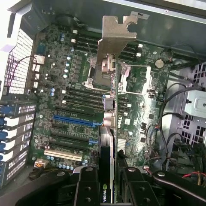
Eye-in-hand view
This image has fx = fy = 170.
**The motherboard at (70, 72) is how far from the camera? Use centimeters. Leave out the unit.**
38.7

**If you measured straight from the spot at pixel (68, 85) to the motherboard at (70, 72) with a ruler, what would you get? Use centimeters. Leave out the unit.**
2.9

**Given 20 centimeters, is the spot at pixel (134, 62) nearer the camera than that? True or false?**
false

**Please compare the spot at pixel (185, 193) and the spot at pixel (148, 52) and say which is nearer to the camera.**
spot at pixel (185, 193)

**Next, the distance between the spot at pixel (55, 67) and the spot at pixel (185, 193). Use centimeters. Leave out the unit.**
36.0

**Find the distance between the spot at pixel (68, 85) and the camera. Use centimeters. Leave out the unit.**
38.8

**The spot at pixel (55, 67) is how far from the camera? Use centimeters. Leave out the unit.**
38.6

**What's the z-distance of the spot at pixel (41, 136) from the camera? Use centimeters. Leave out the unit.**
39.1

